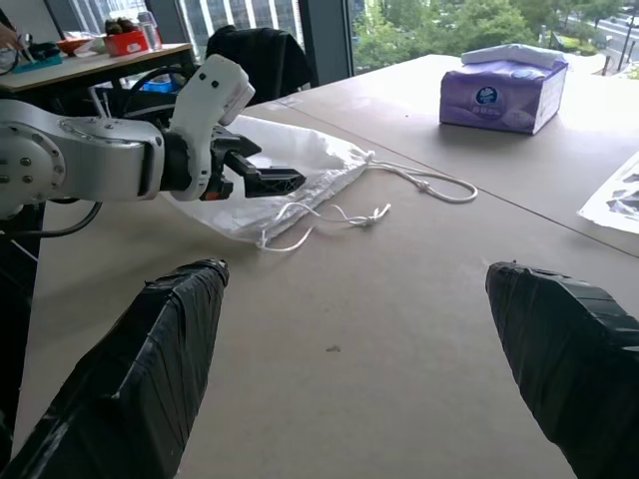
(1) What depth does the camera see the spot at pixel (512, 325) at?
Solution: The depth is 8.9 cm.
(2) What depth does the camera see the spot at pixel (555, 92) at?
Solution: The depth is 50.5 cm.
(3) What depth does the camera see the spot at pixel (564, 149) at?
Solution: The depth is 46.0 cm.
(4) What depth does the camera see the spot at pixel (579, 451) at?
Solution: The depth is 6.9 cm.
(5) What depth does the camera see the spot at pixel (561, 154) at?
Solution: The depth is 45.1 cm.
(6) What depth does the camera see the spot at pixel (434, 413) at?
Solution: The depth is 21.6 cm.
